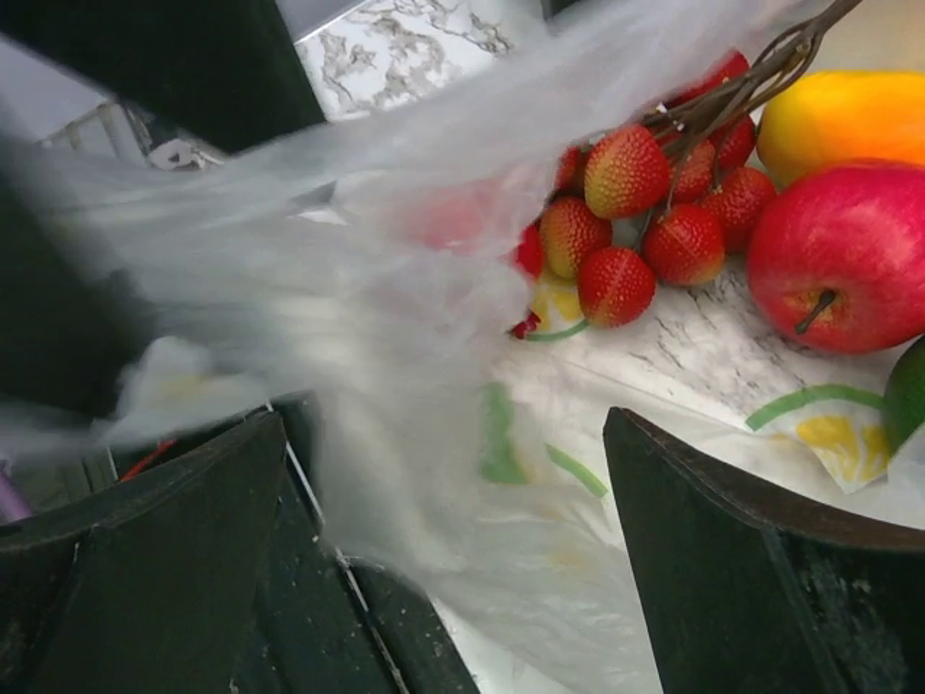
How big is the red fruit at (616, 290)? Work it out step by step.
Real size ≈ 3.6 cm
Edge pixels: (616, 247), (616, 326)
Size in pixels = 326 − 247 = 79 px
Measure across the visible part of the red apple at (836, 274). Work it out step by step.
Real size ≈ 7.4 cm
Edge pixels: (836, 166), (836, 352)
Size in pixels = 352 − 166 = 186 px
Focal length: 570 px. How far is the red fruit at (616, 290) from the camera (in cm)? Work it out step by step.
Depth = focal length × real size / size in pixels = 570 × 3.6 / 79 = 26.0 cm
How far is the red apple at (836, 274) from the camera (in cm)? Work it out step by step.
Depth = focal length × real size / size in pixels = 570 × 7.4 / 186 = 22.7 cm
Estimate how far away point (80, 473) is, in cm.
31.4
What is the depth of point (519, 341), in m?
0.287
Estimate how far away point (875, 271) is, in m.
0.202
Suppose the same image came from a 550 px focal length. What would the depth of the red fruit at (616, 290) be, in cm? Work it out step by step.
Depth = focal length × real size / size in pixels = 550 × 3.6 / 79 = 25.1 cm
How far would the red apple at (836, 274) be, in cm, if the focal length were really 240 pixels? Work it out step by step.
Depth = focal length × real size / size in pixels = 240 × 7.4 / 186 = 9.5 cm
